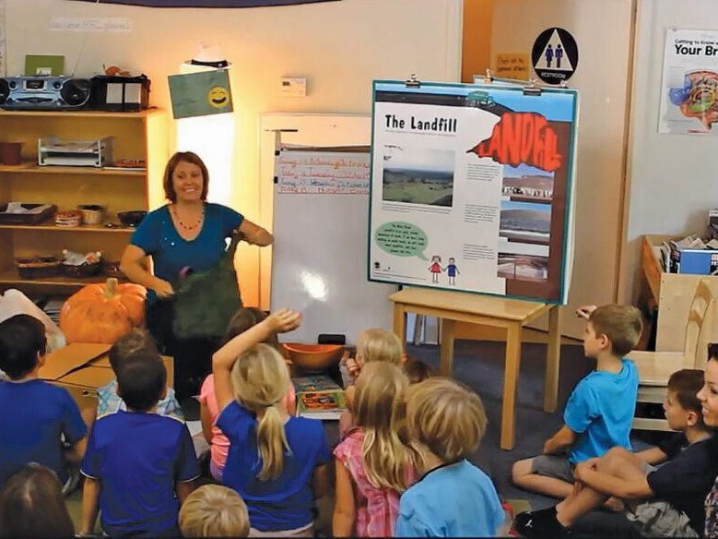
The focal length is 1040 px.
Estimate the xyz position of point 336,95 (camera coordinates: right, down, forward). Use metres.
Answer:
(-0.12, -0.95, 5.66)

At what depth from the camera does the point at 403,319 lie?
4.56 m

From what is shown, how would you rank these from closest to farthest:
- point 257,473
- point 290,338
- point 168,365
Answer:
1. point 257,473
2. point 168,365
3. point 290,338

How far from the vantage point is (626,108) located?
543 cm

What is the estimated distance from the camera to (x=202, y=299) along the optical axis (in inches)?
192

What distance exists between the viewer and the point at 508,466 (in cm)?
416

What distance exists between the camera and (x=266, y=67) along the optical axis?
569cm

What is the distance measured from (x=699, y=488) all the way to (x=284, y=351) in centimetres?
234

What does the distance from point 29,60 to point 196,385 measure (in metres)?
2.24

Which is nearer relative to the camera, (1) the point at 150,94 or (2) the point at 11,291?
(2) the point at 11,291

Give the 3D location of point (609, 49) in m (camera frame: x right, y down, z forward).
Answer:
(1.31, -1.15, 5.44)

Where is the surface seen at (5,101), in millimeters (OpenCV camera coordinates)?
(-1900, -898, 5598)

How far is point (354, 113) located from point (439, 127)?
123 centimetres

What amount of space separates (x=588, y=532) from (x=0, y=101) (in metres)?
3.83

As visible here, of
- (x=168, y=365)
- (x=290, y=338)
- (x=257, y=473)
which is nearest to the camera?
(x=257, y=473)

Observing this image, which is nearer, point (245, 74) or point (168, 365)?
point (168, 365)

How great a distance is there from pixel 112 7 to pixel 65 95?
592 millimetres

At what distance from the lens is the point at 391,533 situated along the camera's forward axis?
2.90m

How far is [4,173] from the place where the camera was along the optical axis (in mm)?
5880

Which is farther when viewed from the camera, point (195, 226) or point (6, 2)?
point (6, 2)

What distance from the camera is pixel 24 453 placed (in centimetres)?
338

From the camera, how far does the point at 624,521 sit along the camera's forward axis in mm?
3690

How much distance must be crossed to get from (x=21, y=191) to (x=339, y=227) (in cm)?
198
